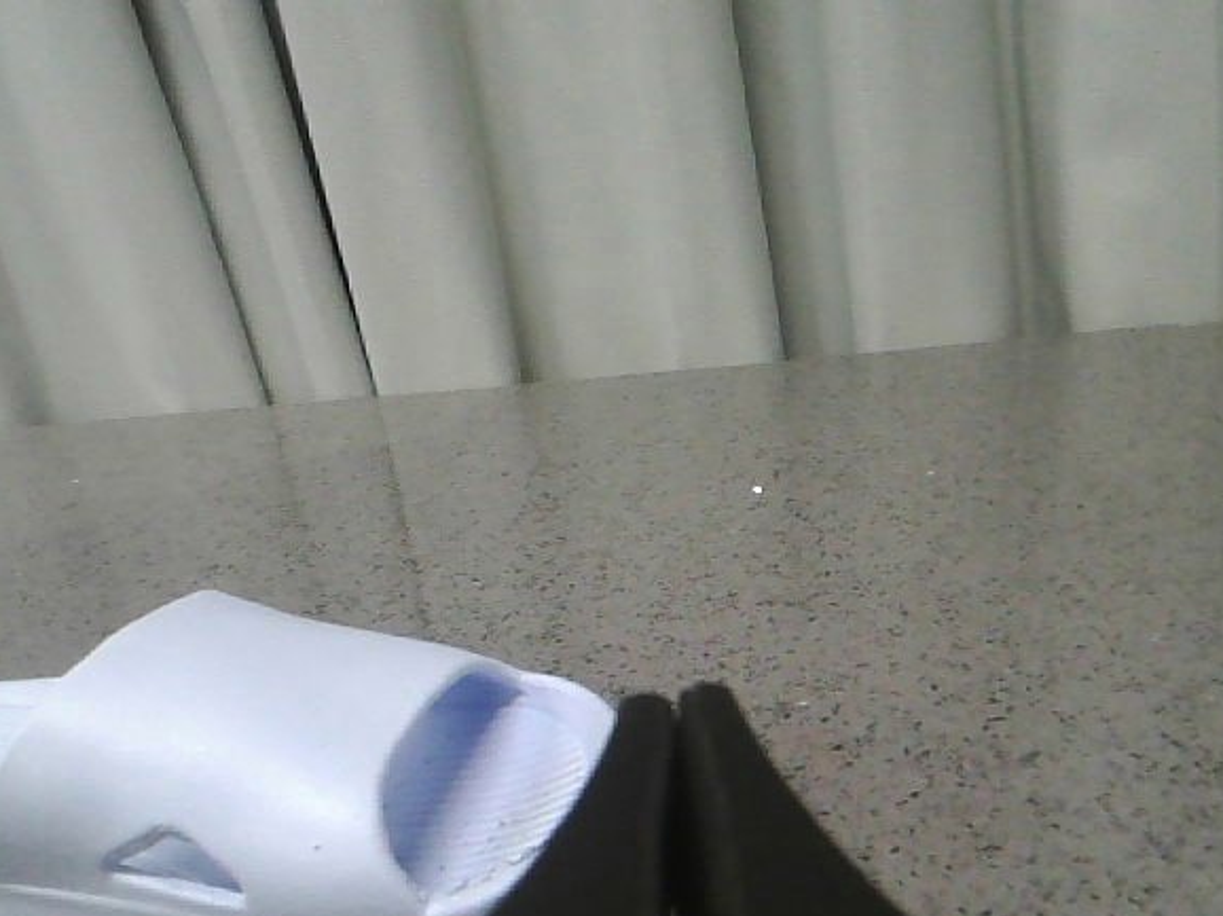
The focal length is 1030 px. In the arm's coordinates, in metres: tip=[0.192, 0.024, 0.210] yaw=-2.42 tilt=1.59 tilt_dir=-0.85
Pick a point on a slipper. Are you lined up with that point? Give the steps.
Slipper: pixel (259, 804)
Going straight down, the gripper lands: below the picture
Offset right in the picture ≈ -0.094 m
Offset up in the picture ≈ 0.081 m
Picture right, in the arm's axes = (cos(yaw), sin(yaw)) = (cos(-2.42), sin(-2.42)) = (-0.751, -0.661)
Picture up, in the arm's axes = (-sin(yaw), cos(yaw)) = (0.661, -0.751)
Move = offset right · picture right + offset up · picture up = -0.094 · (-0.751, -0.661) + 0.081 · (0.661, -0.751) = (0.124, 0.001) m
Goal = tip + move = (0.192, 0.024) + (0.124, 0.001) = (0.316, 0.025) m
Length of the move = √(0.124² + 0.001²) = 0.124 m
Lined up (within 0.02 m)? 0.124 ≥ 0.02, so no
